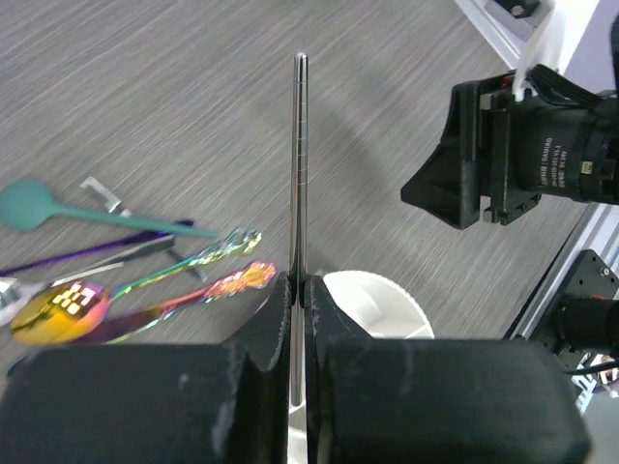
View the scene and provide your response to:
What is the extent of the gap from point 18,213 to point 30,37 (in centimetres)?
15.8

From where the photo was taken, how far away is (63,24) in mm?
338

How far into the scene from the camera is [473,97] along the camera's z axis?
232 mm

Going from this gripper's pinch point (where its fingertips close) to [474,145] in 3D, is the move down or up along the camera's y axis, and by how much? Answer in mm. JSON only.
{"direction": "up", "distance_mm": 76}

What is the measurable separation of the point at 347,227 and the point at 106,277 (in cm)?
22.9

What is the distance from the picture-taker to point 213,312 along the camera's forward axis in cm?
34.5

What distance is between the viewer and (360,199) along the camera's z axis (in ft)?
1.330

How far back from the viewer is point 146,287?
1.084ft

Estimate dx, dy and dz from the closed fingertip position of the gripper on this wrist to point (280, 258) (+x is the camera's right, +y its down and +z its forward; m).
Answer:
(-0.025, 0.005, 0.221)

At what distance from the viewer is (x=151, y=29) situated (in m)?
0.361

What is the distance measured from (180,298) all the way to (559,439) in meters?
0.337

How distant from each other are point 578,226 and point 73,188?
1.932 feet

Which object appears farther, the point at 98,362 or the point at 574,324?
the point at 574,324

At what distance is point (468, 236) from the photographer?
0.443 m

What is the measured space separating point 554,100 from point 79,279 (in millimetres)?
373

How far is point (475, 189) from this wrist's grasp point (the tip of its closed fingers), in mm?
175

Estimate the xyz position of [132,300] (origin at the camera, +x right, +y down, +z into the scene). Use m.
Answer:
(-0.153, 0.057, 0.325)

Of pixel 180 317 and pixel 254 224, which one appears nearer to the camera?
pixel 180 317

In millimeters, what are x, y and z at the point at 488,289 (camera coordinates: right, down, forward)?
(209, 65, 442)

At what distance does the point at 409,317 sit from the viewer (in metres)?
0.309

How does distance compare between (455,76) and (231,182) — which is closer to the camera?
(231,182)

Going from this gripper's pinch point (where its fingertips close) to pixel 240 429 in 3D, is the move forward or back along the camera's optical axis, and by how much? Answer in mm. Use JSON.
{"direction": "back", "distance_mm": 107}

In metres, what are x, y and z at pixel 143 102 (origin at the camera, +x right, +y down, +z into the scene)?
(-0.155, -0.122, 0.350)

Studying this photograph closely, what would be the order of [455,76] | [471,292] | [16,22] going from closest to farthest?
[16,22]
[471,292]
[455,76]

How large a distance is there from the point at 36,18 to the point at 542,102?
0.413 metres

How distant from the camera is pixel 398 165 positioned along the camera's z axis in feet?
1.398

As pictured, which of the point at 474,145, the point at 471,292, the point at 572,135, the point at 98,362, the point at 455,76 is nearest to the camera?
the point at 98,362
